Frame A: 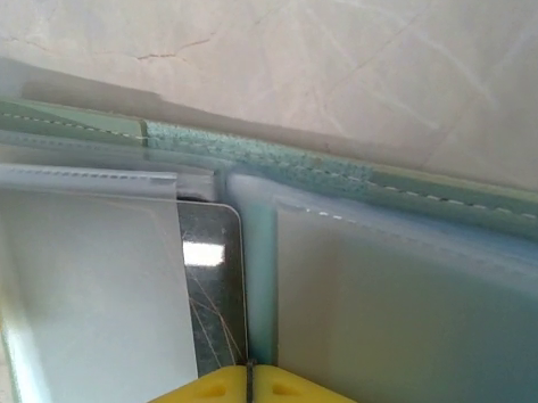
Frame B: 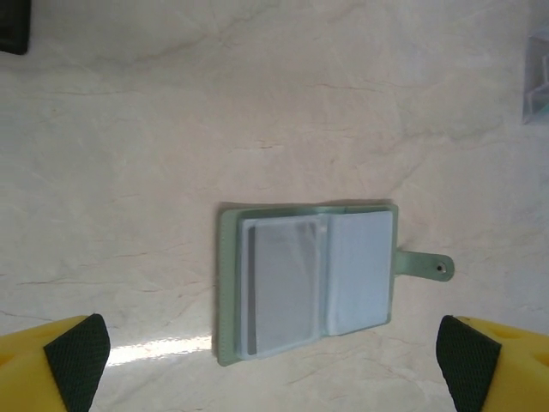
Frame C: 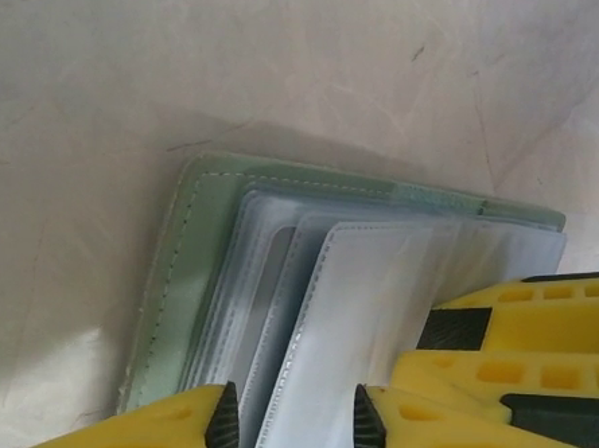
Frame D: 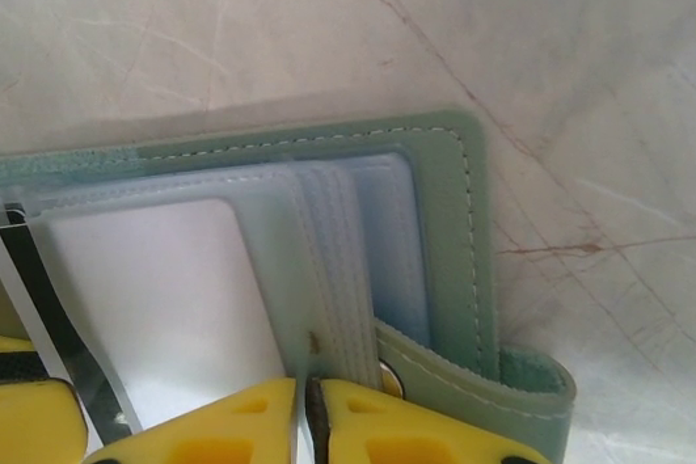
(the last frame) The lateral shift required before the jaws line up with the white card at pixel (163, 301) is 2.6 cm to the left.
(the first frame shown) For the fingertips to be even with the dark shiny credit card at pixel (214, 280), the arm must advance 0.7 cm.
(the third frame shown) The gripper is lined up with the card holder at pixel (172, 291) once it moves 2.4 cm to the left and 1.3 cm up.
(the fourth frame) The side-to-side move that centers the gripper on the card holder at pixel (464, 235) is 2.3 cm to the right.
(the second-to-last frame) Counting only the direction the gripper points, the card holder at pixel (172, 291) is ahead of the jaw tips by 1.8 cm.
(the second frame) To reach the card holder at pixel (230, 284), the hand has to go left.
